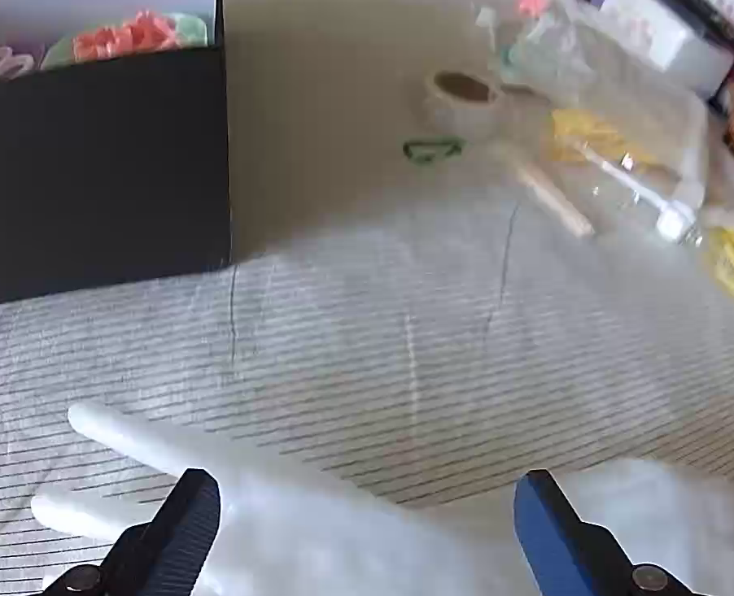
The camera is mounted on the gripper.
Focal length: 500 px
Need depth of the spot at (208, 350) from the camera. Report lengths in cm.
21.2 centimetres

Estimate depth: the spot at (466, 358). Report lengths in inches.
9.0 inches

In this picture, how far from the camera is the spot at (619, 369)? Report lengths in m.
0.241 metres

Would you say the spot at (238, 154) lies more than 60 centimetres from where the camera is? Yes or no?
No

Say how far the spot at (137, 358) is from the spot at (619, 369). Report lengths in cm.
23.8 centimetres

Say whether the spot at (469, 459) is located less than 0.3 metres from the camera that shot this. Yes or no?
Yes

